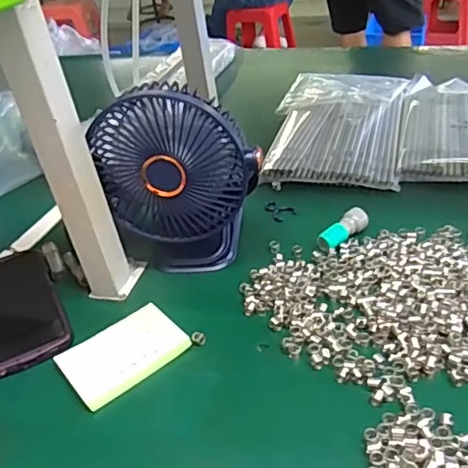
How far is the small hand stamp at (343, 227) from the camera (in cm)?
57.4
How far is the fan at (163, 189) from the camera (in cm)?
51.9
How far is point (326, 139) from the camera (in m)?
0.775
